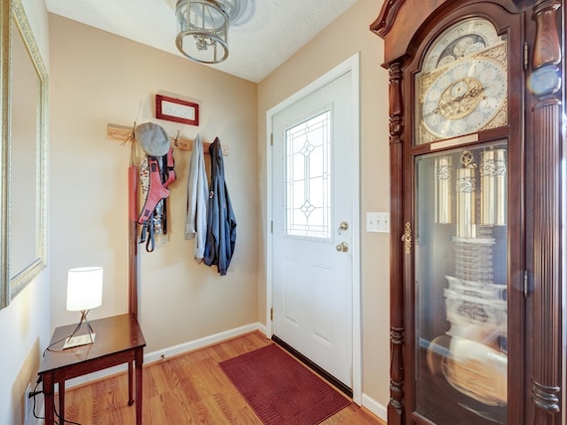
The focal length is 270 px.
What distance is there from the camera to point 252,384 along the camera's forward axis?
1.81 m

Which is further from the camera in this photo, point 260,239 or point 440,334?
point 260,239

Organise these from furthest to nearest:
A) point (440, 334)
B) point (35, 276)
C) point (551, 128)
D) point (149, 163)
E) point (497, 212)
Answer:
1. point (149, 163)
2. point (35, 276)
3. point (440, 334)
4. point (497, 212)
5. point (551, 128)

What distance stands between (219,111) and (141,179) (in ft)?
3.02

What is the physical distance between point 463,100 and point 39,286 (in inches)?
85.1

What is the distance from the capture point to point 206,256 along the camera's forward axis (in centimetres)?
216

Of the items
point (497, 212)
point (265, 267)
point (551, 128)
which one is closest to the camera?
point (551, 128)

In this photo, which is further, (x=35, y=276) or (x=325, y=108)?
(x=325, y=108)

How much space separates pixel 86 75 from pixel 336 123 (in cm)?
172

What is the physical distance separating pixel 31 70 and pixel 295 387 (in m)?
2.29

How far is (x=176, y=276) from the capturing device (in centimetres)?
217

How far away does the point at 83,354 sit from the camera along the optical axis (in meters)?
1.26

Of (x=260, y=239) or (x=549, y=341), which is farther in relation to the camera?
(x=260, y=239)

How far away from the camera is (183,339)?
87.0 inches

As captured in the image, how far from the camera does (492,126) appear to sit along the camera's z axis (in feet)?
2.77

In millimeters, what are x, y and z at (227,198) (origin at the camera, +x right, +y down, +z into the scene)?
(-478, -119, 2288)

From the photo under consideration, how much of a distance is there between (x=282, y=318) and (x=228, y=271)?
640 mm

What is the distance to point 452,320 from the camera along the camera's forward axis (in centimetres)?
101

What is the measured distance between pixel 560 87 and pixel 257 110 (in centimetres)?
225

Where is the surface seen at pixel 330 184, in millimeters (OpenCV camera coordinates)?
(323, -195, 1876)

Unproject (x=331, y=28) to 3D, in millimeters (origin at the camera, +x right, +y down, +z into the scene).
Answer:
(320, -1242, 1817)

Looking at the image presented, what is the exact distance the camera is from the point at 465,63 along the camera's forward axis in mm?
930

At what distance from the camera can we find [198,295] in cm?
229
